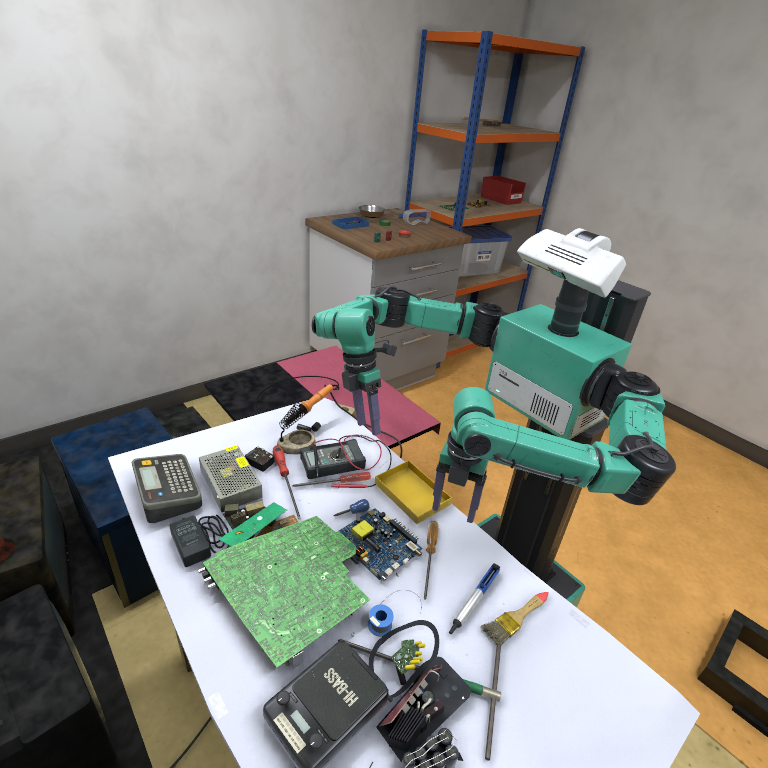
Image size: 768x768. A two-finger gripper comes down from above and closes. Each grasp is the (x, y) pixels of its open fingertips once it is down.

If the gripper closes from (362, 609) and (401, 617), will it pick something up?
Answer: No

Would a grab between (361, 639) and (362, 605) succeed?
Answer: No

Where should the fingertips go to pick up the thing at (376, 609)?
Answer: [[363, 620], [397, 625]]

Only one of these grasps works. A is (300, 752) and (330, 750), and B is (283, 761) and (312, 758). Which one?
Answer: A

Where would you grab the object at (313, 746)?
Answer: [[302, 746], [329, 744]]

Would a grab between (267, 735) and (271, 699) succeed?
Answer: No

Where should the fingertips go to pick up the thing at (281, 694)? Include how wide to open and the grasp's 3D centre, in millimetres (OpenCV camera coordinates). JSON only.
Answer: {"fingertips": [[269, 705], [296, 700]], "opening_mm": 41, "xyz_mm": [-155, 492, 782]}

